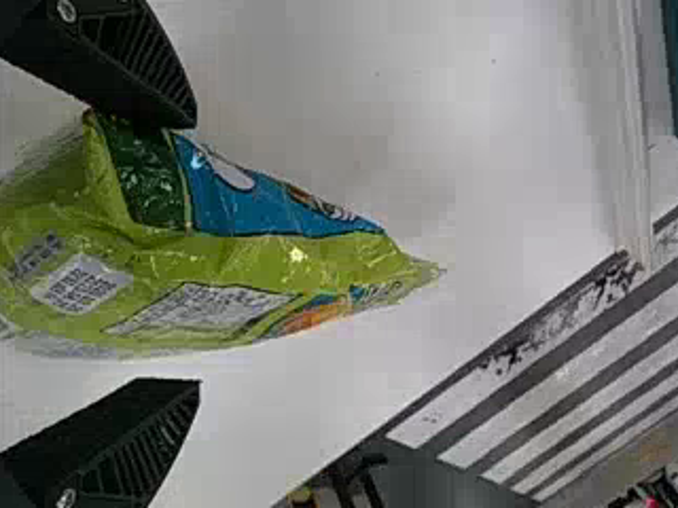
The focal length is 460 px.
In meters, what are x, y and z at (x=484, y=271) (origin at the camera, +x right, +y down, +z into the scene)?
(0.145, 0.018, 0.450)

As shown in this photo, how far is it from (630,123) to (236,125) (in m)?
0.294

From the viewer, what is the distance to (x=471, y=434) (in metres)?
2.909

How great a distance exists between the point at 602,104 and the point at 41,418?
19.54 inches

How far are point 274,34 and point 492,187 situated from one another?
21.9cm

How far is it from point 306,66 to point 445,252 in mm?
216

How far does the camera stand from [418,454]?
2.765 metres

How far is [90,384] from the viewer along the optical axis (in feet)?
1.151

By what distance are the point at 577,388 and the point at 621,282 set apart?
3.769 ft

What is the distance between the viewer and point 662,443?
18.042 feet

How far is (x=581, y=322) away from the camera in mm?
2465

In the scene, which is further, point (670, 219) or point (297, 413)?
point (670, 219)

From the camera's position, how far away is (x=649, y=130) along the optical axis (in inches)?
15.99

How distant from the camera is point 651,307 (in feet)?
8.948

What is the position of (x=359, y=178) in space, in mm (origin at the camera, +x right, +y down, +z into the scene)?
(14, -53, 322)

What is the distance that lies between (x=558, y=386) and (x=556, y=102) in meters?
3.080

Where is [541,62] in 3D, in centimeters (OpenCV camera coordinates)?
(14.3, -13.6, 31.4)

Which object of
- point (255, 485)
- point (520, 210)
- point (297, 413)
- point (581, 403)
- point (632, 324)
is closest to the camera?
point (520, 210)

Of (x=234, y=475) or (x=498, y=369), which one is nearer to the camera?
(x=234, y=475)

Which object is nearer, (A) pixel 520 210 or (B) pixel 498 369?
(A) pixel 520 210

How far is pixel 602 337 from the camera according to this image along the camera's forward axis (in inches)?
107.18

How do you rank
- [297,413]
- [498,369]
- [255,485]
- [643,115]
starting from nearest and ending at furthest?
1. [643,115]
2. [297,413]
3. [255,485]
4. [498,369]

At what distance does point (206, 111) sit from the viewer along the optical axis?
0.255 m
